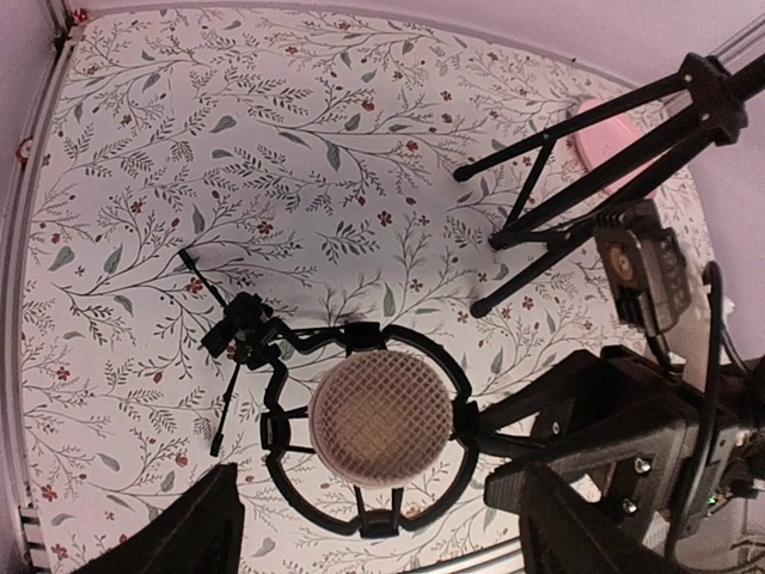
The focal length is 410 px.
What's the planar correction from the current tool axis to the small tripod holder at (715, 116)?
20.2 cm right, then 10.2 cm up

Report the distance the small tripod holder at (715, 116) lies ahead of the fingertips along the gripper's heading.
13.8 cm

